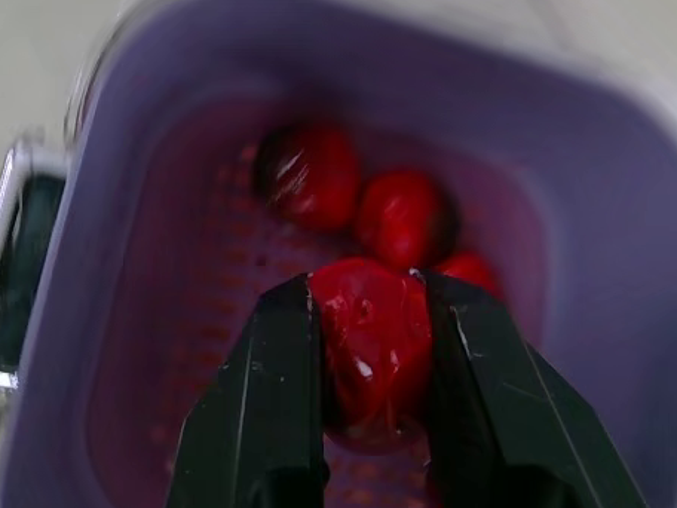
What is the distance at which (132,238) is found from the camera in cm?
16.1

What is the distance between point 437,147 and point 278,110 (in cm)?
4.8

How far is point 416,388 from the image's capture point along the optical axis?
3.11 inches

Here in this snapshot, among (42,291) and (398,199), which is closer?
(42,291)

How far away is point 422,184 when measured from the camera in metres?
0.162

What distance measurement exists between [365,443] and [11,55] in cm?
16.5

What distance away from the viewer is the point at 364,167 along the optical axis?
169 mm

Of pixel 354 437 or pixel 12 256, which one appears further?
pixel 12 256

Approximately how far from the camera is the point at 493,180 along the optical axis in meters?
0.177

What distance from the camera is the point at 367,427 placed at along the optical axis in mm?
78

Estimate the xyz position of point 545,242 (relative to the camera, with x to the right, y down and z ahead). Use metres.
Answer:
(0.064, -0.003, 0.183)

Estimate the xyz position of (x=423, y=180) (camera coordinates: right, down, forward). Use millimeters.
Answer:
(24, -21, 164)

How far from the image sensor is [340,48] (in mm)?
138

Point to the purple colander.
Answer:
(609, 257)

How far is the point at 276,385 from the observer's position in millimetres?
66

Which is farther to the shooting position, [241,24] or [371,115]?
[371,115]

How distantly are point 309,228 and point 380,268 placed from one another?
0.281 feet

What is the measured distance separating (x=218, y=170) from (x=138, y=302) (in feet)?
0.146
